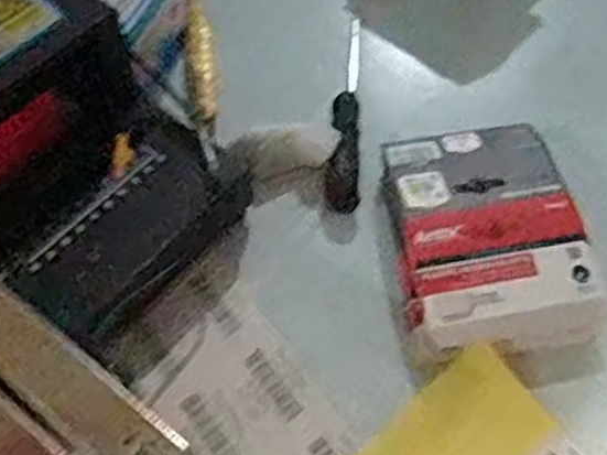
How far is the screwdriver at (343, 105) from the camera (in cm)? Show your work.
Edges: (351, 20), (349, 214)
Real size across the view ≈ 13.3 cm
Apparent size = sqrt((351 - 349)^2 + (214 - 20)^2) = 194 px
Focal length ≈ 800 px
Distance from the camera = focal length * real size / apparent size = 800 * 13.3 / 194 = 54.8 cm
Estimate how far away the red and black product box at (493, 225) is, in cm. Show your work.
Edges: (474, 129), (514, 352)
Real size across the view ≈ 13.5 cm
Apparent size = sqrt((514 - 474)^2 + (352 - 129)^2) = 227 px
Distance from the camera = focal length * real size / apparent size = 800 * 13.5 / 227 = 47.6 cm
